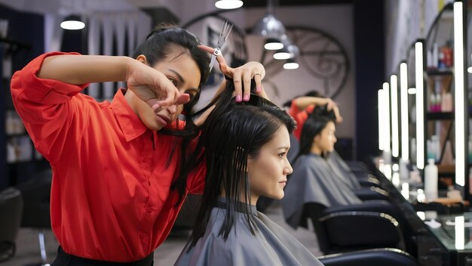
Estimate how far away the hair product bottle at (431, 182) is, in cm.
284.8
